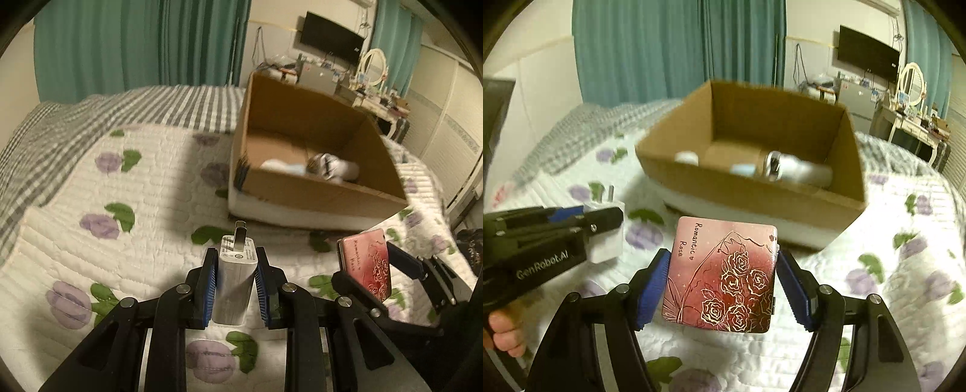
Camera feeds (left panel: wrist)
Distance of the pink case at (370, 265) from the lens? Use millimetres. 116 millimetres from the camera.
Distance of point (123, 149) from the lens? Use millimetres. 237 millimetres from the camera.
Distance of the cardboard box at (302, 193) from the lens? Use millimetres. 152 millimetres from the camera.
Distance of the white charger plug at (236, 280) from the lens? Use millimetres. 101 millimetres from the camera.
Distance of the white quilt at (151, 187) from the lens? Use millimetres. 219 millimetres from the camera.
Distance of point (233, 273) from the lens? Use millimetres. 100 millimetres from the camera.
